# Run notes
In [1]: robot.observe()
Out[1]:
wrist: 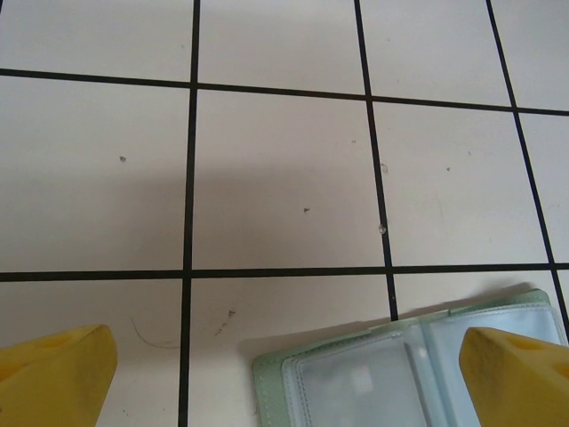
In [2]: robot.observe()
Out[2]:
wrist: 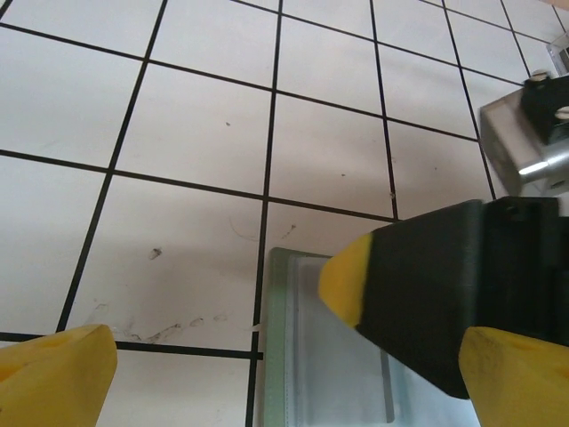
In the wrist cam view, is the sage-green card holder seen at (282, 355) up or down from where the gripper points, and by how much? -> Down 3.3 inches
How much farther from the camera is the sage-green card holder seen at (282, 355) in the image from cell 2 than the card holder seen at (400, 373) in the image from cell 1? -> 1.3 inches
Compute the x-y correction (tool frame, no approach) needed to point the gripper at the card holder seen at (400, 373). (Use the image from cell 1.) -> Right 2.1 inches, down 2.7 inches
